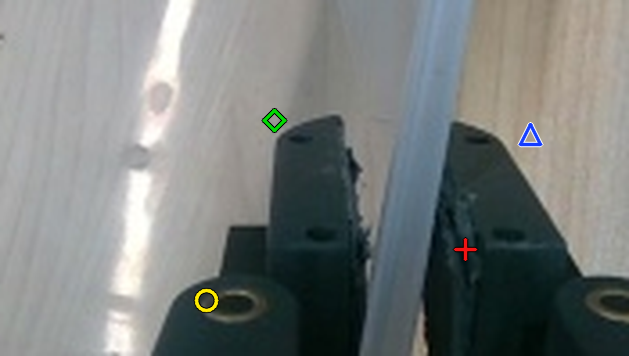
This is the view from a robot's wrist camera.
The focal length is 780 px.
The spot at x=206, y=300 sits 8 cm from the camera.
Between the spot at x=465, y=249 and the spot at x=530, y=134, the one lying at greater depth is the spot at x=530, y=134.
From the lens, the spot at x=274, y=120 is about 19 cm away.
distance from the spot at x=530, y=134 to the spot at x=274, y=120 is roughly 6 cm
